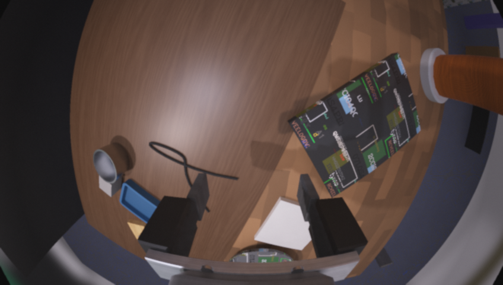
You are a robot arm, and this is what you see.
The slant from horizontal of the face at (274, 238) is 0 deg.
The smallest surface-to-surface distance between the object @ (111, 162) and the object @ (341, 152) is 0.234 m.
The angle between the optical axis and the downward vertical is 19 deg.
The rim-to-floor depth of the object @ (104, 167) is 0.033 m.
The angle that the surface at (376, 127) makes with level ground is 0 deg.
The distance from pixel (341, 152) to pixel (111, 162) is 0.343 m.
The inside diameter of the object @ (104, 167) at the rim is 0.050 m.
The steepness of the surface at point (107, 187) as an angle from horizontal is 0 deg.
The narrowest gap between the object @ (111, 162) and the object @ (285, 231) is 0.227 m.
